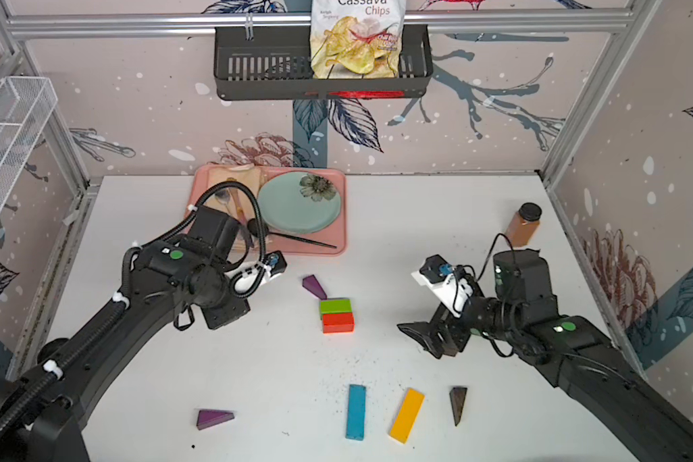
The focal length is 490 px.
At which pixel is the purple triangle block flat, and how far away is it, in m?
(207, 419), 0.836 m
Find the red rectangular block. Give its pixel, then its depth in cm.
(344, 323), 93.9 cm
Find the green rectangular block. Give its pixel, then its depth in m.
(326, 306), 0.983 m
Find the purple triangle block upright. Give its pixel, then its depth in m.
(310, 282), 1.007 m
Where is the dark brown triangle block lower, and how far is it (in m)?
(458, 394), 0.859 m
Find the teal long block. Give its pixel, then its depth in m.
(356, 394), 0.877 m
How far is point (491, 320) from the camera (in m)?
0.679
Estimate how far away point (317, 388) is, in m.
0.892
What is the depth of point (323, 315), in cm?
97.8
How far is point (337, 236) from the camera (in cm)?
111.6
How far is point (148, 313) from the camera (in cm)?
52.4
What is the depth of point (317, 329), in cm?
96.9
